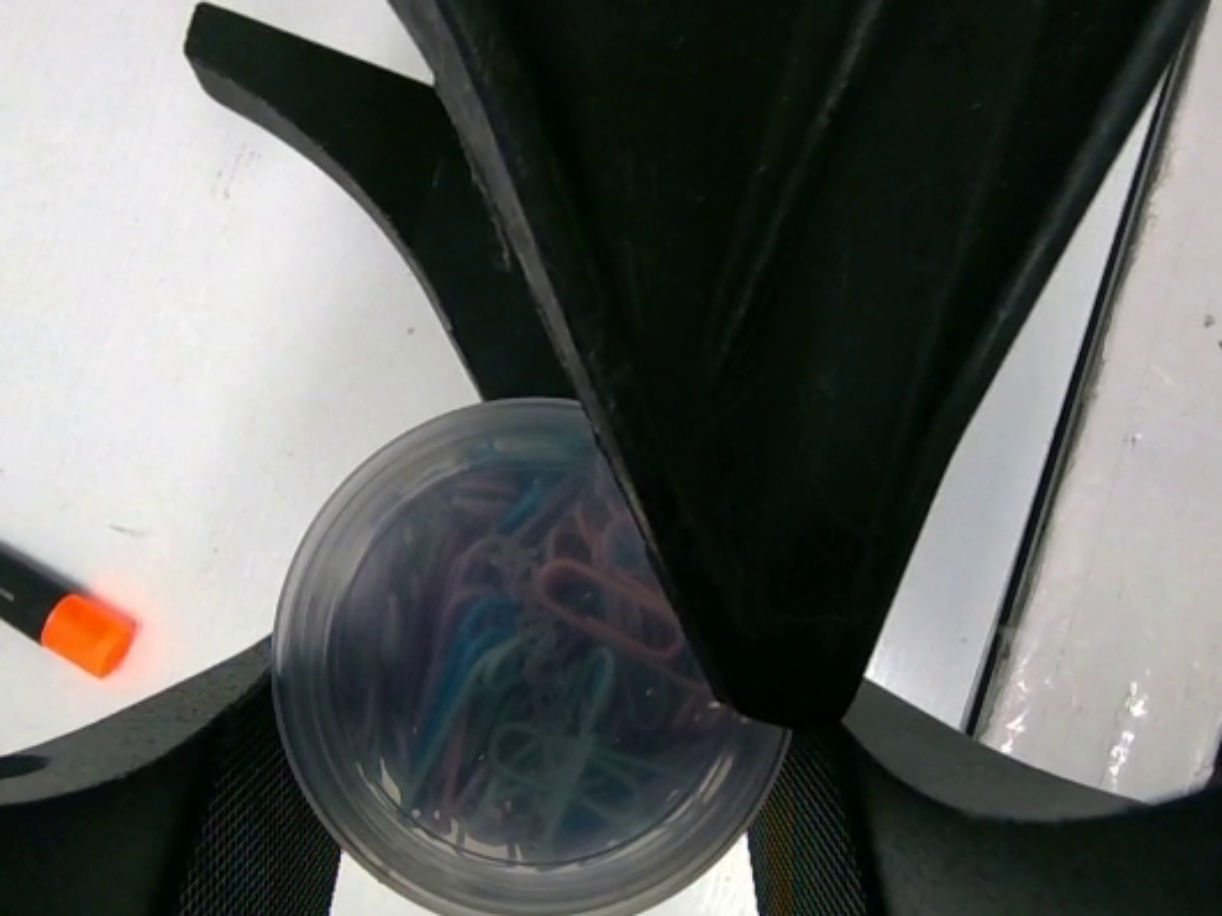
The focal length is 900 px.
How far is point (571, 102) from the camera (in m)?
0.071
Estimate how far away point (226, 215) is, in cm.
41.4
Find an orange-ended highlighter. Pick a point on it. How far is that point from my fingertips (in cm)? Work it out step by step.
Where the fingertips would meet: at (550, 605), depth ≈ 14.9 cm
Orange-ended highlighter: at (28, 597), depth ≈ 40.2 cm
Forward = object depth - fingertip depth = 40.2 - 14.9 = 25.3 cm
Right of the fingertips ≈ -24.5 cm
Down from the fingertips ≈ 2.7 cm
Total distance = sqrt(forward^2 + right^2 + down^2) = sqrt(25.3^2 + (-24.5)^2 + 2.7^2) = 35.3 cm
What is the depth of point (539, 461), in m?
0.100
